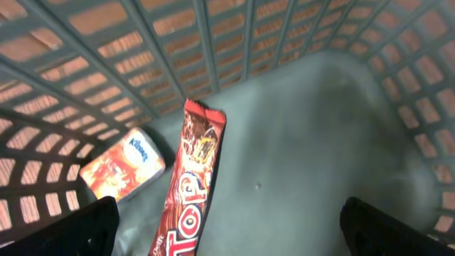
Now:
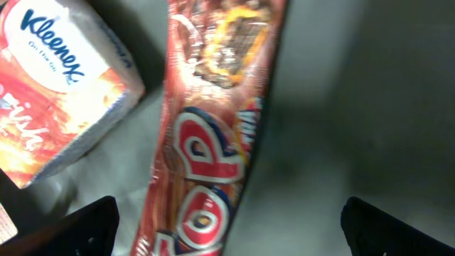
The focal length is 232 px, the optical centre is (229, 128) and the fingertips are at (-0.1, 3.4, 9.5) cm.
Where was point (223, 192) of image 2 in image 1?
[199, 207]
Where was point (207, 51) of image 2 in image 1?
[194, 151]
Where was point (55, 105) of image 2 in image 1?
[134, 171]
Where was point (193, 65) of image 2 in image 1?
[189, 156]
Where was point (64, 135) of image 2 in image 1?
[135, 183]
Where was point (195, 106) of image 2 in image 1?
[188, 171]
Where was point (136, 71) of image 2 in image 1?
[163, 159]
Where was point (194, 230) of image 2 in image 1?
[186, 226]
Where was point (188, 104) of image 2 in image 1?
[186, 170]
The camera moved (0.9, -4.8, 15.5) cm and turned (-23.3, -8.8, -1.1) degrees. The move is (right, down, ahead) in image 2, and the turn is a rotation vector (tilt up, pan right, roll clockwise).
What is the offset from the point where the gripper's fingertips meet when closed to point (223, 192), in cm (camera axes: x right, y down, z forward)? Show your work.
Match in image 1: (199, 207)
Lens distortion: small
With the camera's turn undone = (199, 207) rotated by (23.3, 8.8, 1.1) degrees = (235, 109)
Shift in y = 109 − 192 = -83 px
Pixels from centre = 109 − 128 = -19 px
Depth = (focal length × move down − pixels from centre × move ahead) ÷ shift = (232 × (-4.8) − (-19) × 15.5) ÷ (-83) = (-1113.6 − (-294.5)) ÷ (-83) = -819.1 ÷ (-83) = 9.9 cm
Right of the camera = (x − centre x) × depth ÷ focal length = (223 − 229) × 9.9 ÷ 232 = -0.3 cm
Down from the camera = (y − centre y) × depth ÷ focal length = (192 − 128) × 9.9 ÷ 232 = 2.7 cm
Offset = (right, down, depth) − fingertips = (-0.3, 2.7, 9.9) − (-0.1, 3.4, 9.5) = (-0.2, -0.7, 0.4) cm
Would the fingertips close on that exact spot? maybe
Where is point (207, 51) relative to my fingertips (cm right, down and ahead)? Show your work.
Match in image 1: (194, 151)
Lens distortion: small
With the camera's turn undone = (194, 151) rotated by (23.3, 8.8, 1.1) degrees = (230, 54)
Shift in x = 230 − 207 = 23 px
Pixels from centre = 230 − 229 = 1 px
Depth = (focal length × move right − pixels from centre × move ahead) ÷ shift = (232 × 0.9 − 1 × 15.5) ÷ 23 = (208.8 − 15.5) ÷ 23 = 193.3 ÷ 23 = 8.4 cm
Right of the camera = (x − centre x) × depth ÷ focal length = (207 − 229) × 8.4 ÷ 232 = -0.8 cm
Down from the camera = (y − centre y) × depth ÷ focal length = (51 − 128) × 8.4 ÷ 232 = -2.8 cm
Offset = (right, down, depth) − fingertips = (-0.8, -2.8, 8.4) − (-0.1, 3.4, 9.5) = (-0.7, -6.2, -1.1) cm
Would the fingertips close on that exact spot? no
